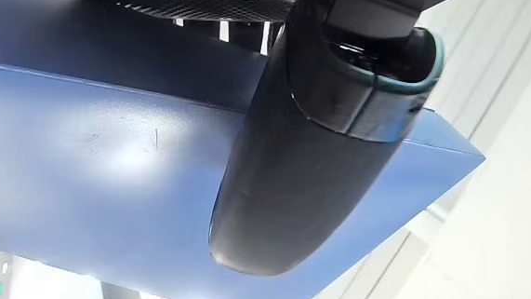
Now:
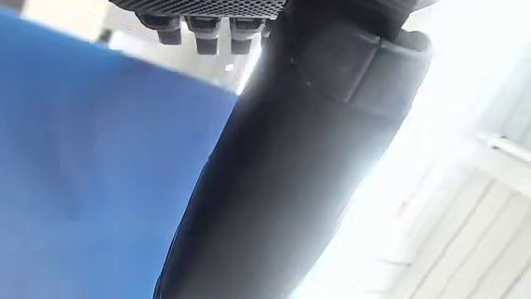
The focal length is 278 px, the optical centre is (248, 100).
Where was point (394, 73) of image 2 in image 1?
moved
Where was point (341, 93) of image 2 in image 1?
moved
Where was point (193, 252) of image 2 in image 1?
on the gripper
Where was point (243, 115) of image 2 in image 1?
on the gripper
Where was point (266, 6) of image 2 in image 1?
moved
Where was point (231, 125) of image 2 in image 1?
on the gripper
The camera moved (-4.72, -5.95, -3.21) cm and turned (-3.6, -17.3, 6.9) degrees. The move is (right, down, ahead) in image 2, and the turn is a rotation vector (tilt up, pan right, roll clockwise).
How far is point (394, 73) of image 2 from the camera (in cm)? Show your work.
Same point in image 1: it moved, so can't triangulate
Depth by eye ~ 5.0 cm
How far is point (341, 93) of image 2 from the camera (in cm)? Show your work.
Same point in image 1: it moved, so can't triangulate
Depth by eye ~ 5.0 cm
